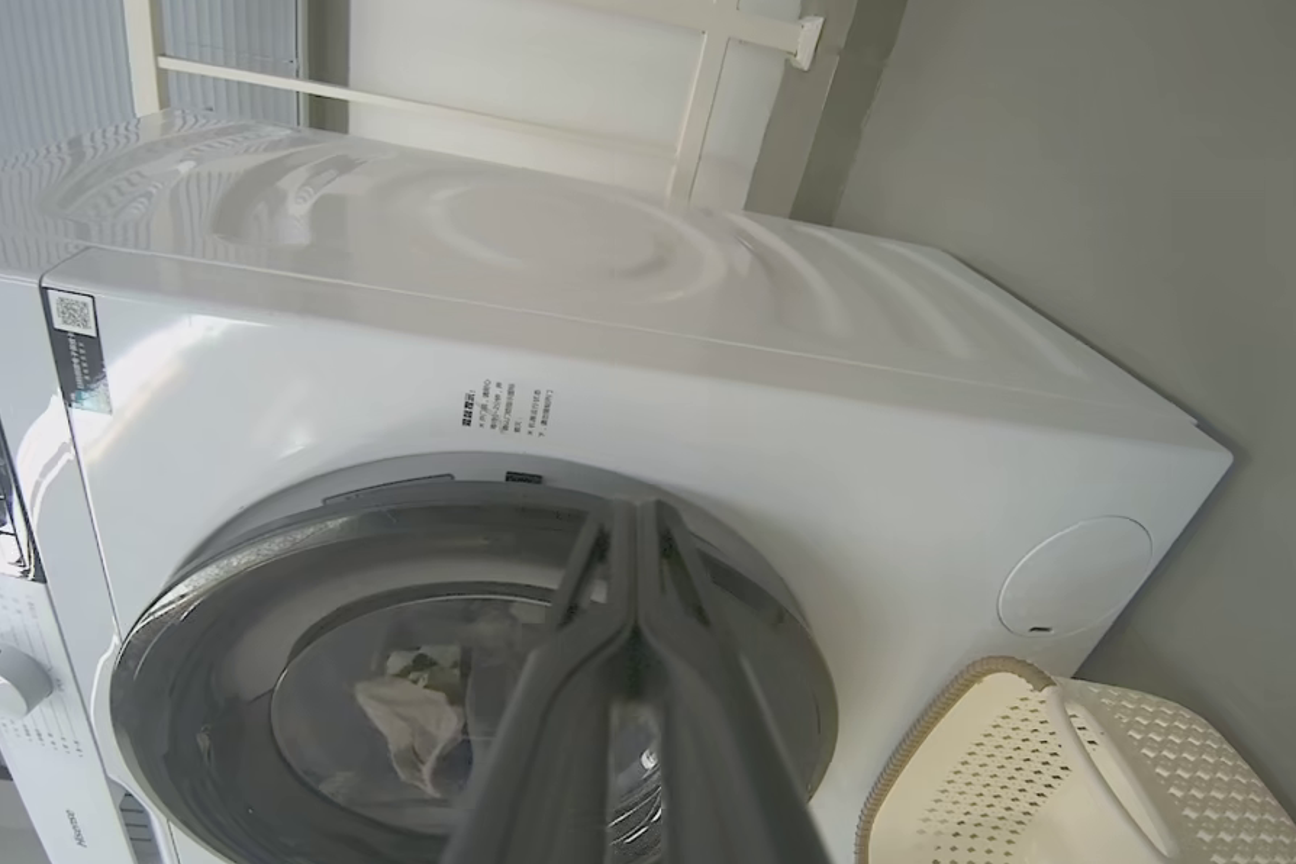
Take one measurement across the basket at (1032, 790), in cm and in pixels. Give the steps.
True size ~ 24.2 cm
Edges: (873, 790), (1269, 790)
Size in the image = 1269 - 873 = 396 px
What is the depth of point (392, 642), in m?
0.434
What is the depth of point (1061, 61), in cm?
61.2
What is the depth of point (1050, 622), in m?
0.459
